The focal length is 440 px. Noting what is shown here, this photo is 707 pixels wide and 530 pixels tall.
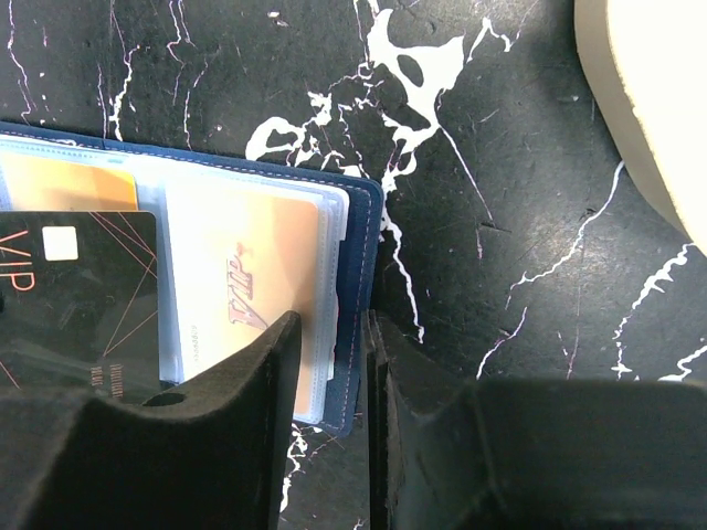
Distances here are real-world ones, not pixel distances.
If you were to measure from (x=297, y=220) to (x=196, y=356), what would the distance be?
74mm

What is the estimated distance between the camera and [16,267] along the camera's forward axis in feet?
0.424

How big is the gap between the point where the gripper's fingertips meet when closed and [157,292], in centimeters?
6.6

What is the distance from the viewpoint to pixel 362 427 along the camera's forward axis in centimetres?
17.8

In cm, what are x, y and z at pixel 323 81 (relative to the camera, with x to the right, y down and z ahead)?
(-0.9, -5.5, 12.8)

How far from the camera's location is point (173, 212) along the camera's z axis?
0.150 meters

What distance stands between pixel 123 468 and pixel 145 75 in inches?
5.59

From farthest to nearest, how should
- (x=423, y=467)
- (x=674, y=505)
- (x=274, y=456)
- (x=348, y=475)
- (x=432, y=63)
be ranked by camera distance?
(x=348, y=475), (x=432, y=63), (x=274, y=456), (x=423, y=467), (x=674, y=505)

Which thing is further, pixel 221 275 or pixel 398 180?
pixel 221 275

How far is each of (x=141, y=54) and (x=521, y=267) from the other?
13.9 centimetres

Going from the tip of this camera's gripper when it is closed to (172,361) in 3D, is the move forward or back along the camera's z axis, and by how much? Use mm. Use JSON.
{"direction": "forward", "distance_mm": 27}

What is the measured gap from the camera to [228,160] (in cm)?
14.4

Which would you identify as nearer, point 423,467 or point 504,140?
point 423,467

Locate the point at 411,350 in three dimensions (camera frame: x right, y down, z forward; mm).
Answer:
(14, 19, 103)

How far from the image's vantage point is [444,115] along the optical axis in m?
0.123

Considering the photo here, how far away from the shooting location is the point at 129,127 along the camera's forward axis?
150mm

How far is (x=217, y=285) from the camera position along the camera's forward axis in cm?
15.6

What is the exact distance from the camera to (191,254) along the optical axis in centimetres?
15.4

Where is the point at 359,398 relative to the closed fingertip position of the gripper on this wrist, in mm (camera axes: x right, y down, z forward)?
(10, 34, 22)

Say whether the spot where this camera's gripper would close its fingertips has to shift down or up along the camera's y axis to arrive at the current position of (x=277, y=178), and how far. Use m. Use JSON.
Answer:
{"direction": "up", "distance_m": 0.046}

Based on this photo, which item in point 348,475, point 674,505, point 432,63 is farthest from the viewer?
point 348,475

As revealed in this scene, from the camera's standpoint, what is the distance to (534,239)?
5.12 inches

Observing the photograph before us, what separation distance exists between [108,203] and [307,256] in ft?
0.244

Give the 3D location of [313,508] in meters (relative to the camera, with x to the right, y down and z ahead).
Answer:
(-0.020, 0.115, 0.207)

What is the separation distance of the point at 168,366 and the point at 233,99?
4.29 inches

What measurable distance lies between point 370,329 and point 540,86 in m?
0.079

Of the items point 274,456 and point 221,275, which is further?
point 221,275
